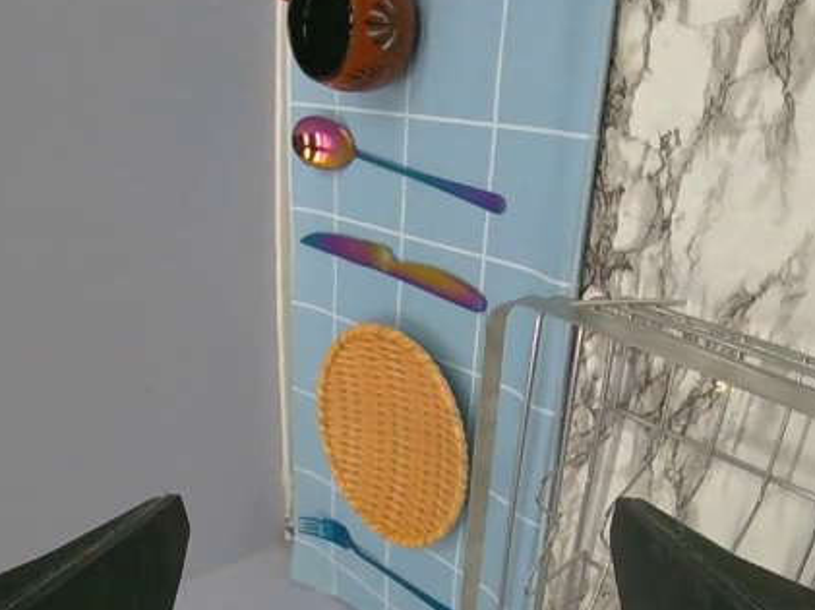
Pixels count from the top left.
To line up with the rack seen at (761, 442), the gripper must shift right.
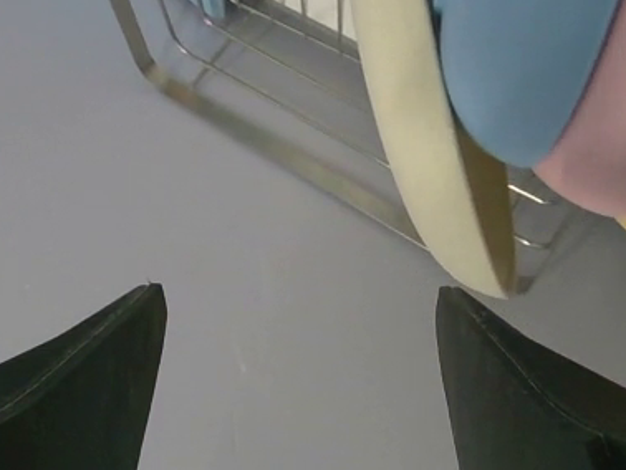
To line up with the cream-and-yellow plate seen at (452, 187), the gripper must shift right.
